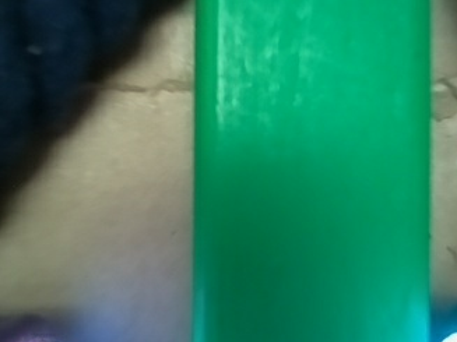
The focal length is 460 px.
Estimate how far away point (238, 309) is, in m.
0.055
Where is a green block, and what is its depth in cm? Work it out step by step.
Position in the image: (313, 211)
Opposite edges: (194, 210), (431, 213)
Span in the image = √((431 − 194)² + (213 − 210)²) = 237 px
Real span ≈ 2.9 cm
Distance = focal length × real span / span in the image = 460 × 2.9 / 237 = 5.6 cm
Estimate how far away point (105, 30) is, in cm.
6.3
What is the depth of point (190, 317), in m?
0.068
